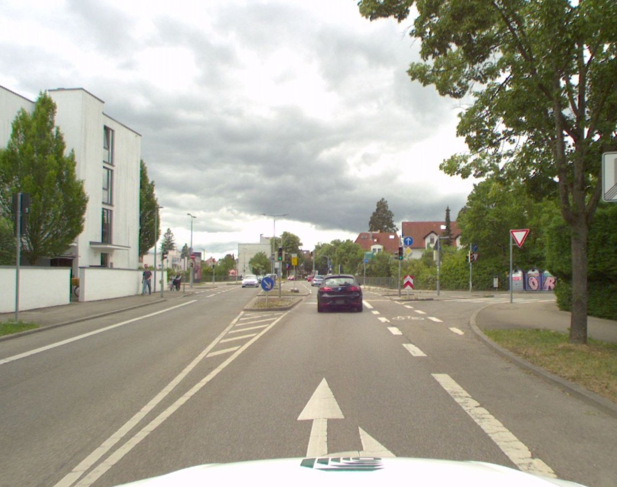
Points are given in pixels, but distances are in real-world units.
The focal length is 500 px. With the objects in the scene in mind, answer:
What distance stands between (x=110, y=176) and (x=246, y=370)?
32.8 m

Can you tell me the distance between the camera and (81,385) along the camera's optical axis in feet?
22.7

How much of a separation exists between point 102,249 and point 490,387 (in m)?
33.3

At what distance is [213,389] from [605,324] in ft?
33.0

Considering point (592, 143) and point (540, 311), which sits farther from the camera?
point (540, 311)

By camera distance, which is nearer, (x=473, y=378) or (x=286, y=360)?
(x=473, y=378)

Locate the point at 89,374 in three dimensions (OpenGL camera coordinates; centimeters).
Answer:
(-332, -199, -765)

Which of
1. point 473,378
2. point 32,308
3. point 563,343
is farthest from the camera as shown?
point 32,308

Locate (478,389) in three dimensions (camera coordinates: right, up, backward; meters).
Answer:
(2.12, -1.79, -5.99)

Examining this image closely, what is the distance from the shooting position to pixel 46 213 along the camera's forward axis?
78.6 feet

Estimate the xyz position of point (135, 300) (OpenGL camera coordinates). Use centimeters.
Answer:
(-917, -307, -2687)

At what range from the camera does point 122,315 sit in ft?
63.0

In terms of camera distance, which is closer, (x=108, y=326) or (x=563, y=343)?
(x=563, y=343)

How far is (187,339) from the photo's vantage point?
1151 centimetres

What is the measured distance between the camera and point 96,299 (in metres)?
25.7

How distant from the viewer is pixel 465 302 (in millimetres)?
23980

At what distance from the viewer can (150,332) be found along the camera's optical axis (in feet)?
42.8

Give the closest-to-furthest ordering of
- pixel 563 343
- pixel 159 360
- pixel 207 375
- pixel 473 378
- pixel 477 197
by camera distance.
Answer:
pixel 473 378 < pixel 207 375 < pixel 563 343 < pixel 159 360 < pixel 477 197

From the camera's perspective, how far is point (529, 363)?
7.32 m

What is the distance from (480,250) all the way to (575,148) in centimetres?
3257

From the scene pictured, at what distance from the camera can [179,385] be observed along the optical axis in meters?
6.69

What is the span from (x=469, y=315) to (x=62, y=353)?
12242 mm

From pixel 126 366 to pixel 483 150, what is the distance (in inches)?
328
